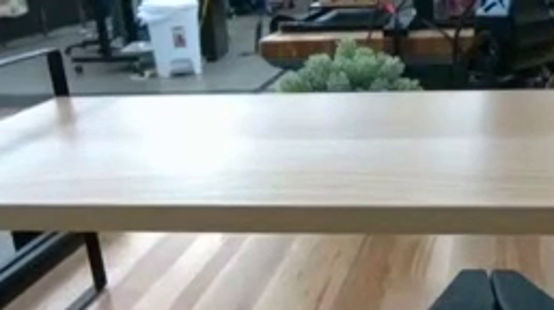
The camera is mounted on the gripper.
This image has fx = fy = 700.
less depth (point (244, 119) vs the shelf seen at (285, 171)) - The shelf seen at (285, 171).
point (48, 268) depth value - 25 inches.
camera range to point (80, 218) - 12 inches.
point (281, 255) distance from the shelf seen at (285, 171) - 11 inches.
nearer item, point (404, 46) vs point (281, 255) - Point (281, 255).
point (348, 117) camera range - 16 inches.
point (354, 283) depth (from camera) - 21 inches.
